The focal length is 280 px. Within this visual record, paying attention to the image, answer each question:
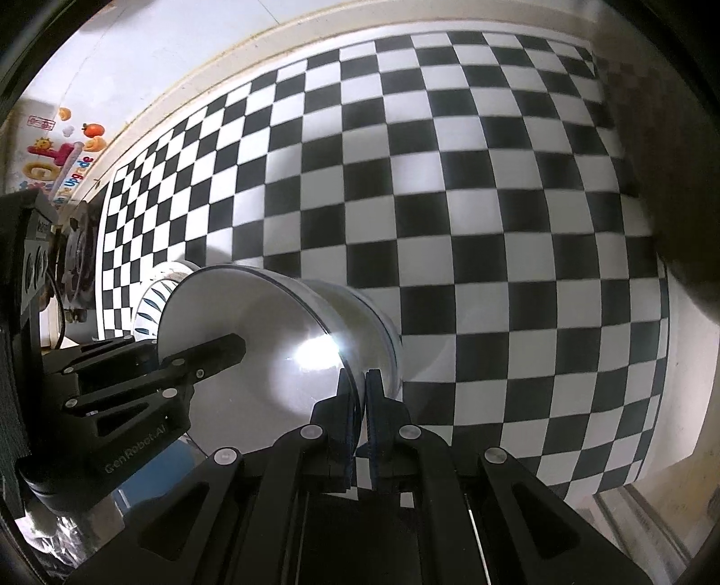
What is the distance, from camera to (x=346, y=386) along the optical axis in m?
0.10

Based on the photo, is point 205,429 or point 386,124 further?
point 386,124

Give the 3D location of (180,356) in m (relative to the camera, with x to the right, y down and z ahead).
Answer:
(-0.091, 0.026, 0.120)

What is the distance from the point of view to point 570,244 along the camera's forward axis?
6.83 inches

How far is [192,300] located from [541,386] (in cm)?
25.6

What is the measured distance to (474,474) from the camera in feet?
0.20

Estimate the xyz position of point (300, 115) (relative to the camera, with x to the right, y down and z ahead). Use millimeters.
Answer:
(-62, -206, 244)

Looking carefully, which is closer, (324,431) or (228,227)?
(324,431)

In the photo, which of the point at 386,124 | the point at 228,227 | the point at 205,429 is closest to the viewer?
the point at 205,429

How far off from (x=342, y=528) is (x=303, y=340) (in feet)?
0.80

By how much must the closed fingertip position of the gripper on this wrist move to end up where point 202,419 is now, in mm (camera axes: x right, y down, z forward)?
(-97, 33, 12)

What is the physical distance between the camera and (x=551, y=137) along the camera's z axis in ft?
0.56

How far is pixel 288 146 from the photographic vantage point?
24.8 centimetres

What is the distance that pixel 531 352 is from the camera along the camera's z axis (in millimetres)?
187

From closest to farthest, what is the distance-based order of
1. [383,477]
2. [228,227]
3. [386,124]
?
[383,477]
[386,124]
[228,227]

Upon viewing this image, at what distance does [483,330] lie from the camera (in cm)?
19.9

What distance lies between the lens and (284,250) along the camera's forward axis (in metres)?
0.25

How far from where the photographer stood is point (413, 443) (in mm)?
73

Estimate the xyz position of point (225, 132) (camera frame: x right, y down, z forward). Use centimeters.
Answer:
(-17.1, -22.4, 27.7)

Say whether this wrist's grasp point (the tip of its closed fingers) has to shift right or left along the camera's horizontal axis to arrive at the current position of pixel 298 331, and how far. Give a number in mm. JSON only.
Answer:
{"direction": "left", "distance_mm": 37}

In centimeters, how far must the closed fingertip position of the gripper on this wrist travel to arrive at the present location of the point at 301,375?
5.1

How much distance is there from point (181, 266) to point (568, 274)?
358 millimetres

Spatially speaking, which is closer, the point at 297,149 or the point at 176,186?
the point at 297,149

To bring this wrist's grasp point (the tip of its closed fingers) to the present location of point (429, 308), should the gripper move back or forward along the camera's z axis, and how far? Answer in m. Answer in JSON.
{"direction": "forward", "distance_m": 0.083}

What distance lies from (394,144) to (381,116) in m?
0.04

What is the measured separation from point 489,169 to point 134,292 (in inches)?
19.89

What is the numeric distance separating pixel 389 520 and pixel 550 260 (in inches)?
11.45
